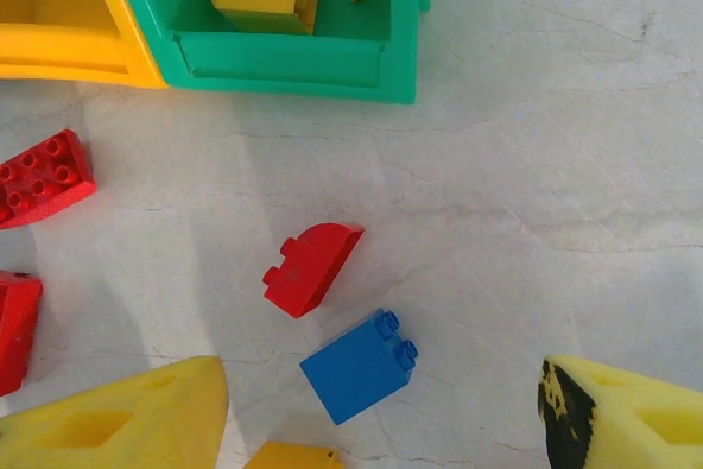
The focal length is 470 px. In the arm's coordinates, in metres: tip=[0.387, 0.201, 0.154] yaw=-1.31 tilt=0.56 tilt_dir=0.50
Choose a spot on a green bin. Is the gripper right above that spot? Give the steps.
Green bin: pixel (285, 67)
Where the gripper would land: (422, 298)
Offset right in the image: about -0.056 m
Offset up in the image: about 0.106 m
Image right, in the arm's axes = (cos(yaw), sin(yaw)) = (cos(-1.31), sin(-1.31)) = (0.258, -0.966)
Image up, in the arm's axes = (-sin(yaw), cos(yaw)) = (0.966, 0.258)
Move = offset right * image right + offset up * image up = -0.056 * (0.258, -0.966) + 0.106 * (0.966, 0.258) = (0.088, 0.081) m
New position = tip + move = (0.387, 0.201) + (0.088, 0.081) = (0.475, 0.282) m
Length of the move = sqrt(0.088^2 + 0.081^2) = 0.120 m
Lined up (within 0.02 m)? 0.120 >= 0.02, so no
